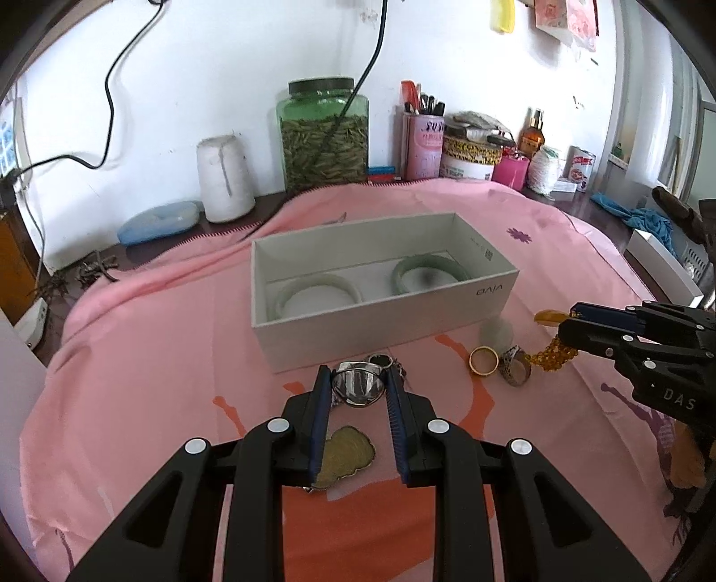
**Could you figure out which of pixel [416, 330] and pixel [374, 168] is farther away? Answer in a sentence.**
Of the pair pixel [416, 330] and pixel [374, 168], the one farther out is pixel [374, 168].

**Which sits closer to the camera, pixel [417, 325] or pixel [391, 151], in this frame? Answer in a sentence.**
Between pixel [417, 325] and pixel [391, 151], the one that comes first in depth is pixel [417, 325].

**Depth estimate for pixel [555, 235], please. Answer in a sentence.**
The estimated depth of pixel [555, 235] from the camera is 0.307 m.

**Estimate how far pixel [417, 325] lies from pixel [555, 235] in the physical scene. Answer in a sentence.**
The distance from pixel [555, 235] to pixel [417, 325] is 0.293 m.

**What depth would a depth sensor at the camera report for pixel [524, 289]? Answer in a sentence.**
The camera depth at pixel [524, 289] is 0.229 m.

